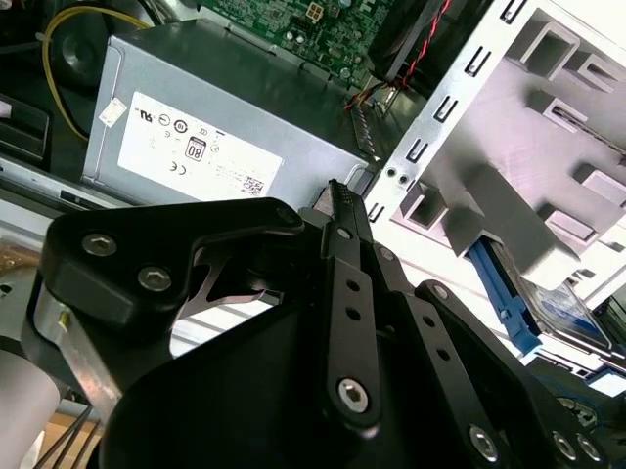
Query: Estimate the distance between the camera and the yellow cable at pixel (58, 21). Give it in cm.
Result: 25.8
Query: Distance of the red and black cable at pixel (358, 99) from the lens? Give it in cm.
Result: 25.8
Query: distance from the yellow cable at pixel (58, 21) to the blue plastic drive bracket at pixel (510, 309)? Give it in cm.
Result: 37.8
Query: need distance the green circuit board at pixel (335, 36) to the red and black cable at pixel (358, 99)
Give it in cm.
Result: 7.1
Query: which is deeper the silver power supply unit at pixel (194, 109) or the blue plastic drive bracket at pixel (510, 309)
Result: blue plastic drive bracket
